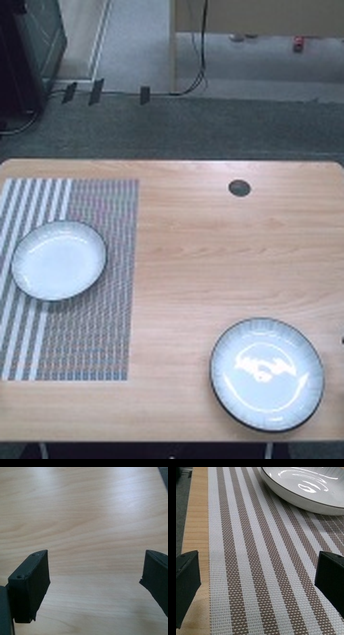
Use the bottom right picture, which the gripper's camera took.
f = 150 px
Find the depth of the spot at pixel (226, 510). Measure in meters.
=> About 0.187 m from the camera.
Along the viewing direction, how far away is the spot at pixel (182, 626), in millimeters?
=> It's about 98 mm away.
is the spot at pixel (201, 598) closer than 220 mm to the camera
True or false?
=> true
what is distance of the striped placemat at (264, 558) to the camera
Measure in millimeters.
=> Roughly 153 mm.
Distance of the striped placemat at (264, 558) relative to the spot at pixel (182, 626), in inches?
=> Best guess: 3.6 in.
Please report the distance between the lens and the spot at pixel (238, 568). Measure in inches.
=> 5.4 in, roughly.
